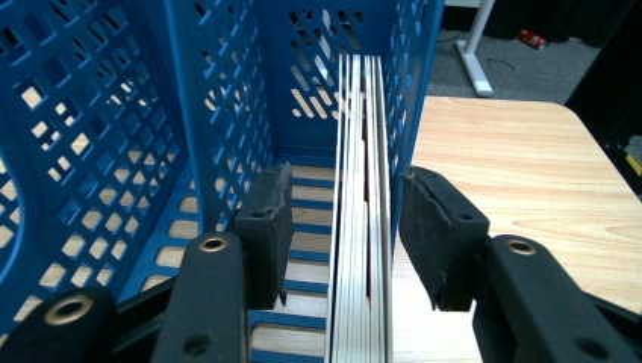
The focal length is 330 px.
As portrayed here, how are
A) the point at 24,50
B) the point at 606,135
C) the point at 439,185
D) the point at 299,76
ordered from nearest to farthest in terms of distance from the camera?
the point at 439,185 < the point at 24,50 < the point at 299,76 < the point at 606,135

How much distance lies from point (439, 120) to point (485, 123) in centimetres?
4.9

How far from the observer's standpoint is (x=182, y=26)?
11.1 centimetres

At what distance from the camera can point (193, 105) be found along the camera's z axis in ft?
0.41

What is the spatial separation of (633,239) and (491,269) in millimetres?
291

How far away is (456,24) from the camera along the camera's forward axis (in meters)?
1.80

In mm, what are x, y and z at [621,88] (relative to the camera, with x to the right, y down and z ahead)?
(871, -272, 942)

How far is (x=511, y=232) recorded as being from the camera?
0.26 metres

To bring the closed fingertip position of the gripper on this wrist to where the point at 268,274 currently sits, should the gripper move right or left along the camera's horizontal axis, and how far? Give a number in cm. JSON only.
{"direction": "left", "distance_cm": 2.1}

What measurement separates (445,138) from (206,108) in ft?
0.87

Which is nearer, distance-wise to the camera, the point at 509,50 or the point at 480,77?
the point at 480,77

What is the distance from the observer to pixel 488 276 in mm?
71

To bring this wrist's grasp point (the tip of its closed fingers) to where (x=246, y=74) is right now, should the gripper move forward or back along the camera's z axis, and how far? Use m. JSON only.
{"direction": "forward", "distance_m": 0.076}

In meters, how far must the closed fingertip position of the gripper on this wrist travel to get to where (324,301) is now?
0.13

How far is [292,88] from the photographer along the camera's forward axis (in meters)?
0.25

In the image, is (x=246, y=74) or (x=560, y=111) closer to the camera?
(x=246, y=74)

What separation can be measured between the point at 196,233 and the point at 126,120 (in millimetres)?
96

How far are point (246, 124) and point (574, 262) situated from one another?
26.1 centimetres

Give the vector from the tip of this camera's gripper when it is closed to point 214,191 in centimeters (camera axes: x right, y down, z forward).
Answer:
(-5.8, -0.4, 4.0)

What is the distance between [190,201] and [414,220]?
0.23m

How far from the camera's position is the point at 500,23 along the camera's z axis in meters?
1.77

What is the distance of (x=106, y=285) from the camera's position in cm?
20.6

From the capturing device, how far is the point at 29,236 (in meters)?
0.15

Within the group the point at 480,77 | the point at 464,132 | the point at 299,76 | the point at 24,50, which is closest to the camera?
the point at 24,50

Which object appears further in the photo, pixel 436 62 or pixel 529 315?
pixel 436 62

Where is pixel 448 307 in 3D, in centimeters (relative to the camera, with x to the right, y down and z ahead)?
(3.2, 3.1, 8.1)

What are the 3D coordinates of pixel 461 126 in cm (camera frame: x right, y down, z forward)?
(15.0, -6.0, 34.7)
